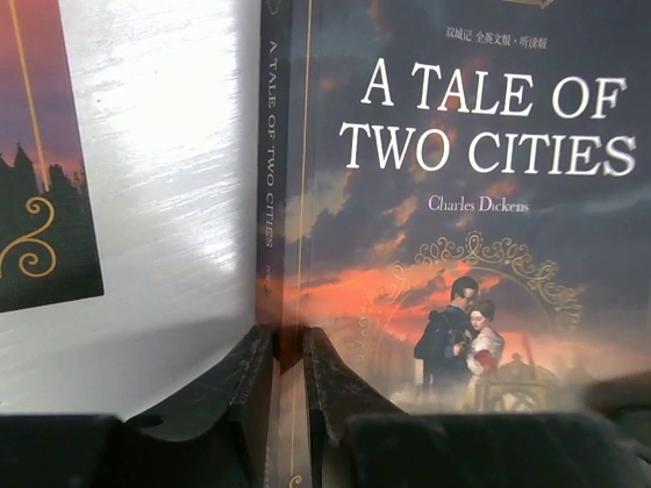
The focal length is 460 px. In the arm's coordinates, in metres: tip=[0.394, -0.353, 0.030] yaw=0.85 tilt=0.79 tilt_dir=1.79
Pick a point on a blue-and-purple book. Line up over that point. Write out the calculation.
Blue-and-purple book: at (0, 174)
Going straight down, the gripper lands at: (287, 334)
Offset right in the picture ~ -0.071 m
Offset up in the picture ~ 0.053 m
Picture right, in the arm's axes = (cos(yaw), sin(yaw)) = (cos(0.85), sin(0.85)) = (0.660, 0.751)
Picture up, in the arm's axes = (-sin(yaw), cos(yaw)) = (-0.751, 0.660)
Move = offset right * picture right + offset up * picture up = -0.071 * (0.660, 0.751) + 0.053 * (-0.751, 0.660) = (-0.087, -0.018) m
Target = tip + move = (0.394, -0.353) + (-0.087, -0.018) = (0.307, -0.371) m
Length of the move = sqrt((-0.087)**2 + (-0.018)**2) = 0.089 m
Already lined up (within 0.02 m)? 0.089 >= 0.02, so no
